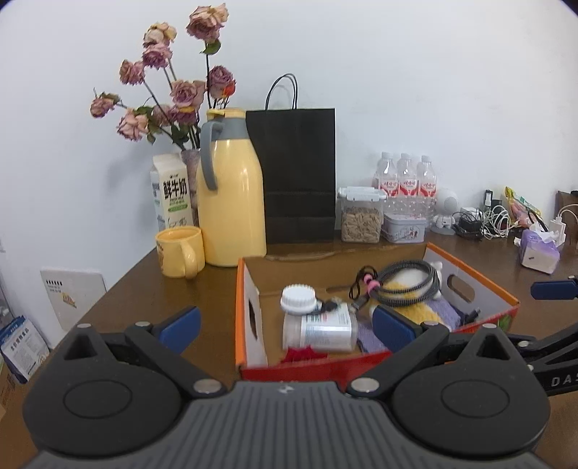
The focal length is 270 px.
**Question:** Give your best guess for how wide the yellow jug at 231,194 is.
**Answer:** 13.2 centimeters

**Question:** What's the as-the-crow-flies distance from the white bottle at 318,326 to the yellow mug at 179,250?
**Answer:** 30.3 centimeters

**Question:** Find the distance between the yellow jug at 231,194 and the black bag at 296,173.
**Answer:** 19.6 centimeters

